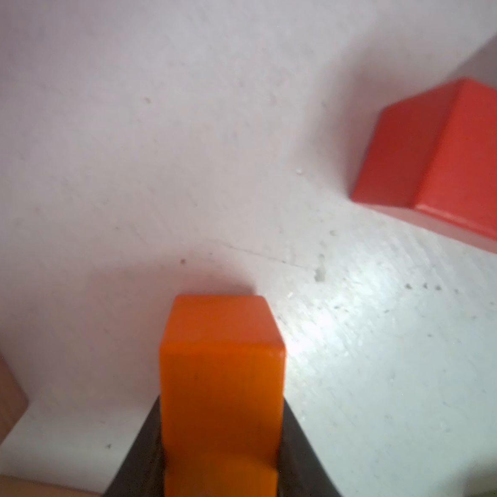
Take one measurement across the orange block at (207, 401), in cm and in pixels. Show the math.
Actual size ≈ 3.1 cm
Edges: (160, 401), (283, 401)
Size in the image = 283 - 160 = 123 px
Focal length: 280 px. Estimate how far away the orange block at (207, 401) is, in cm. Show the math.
Depth = focal length * actual size / size in the image = 280 * 3.1 / 123 = 7.1 cm
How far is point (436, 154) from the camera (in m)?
0.06
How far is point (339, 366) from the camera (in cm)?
10.2
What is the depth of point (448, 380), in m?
0.10
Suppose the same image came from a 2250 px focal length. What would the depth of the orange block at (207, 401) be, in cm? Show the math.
Depth = focal length * actual size / size in the image = 2250 * 3.1 / 123 = 56.7 cm
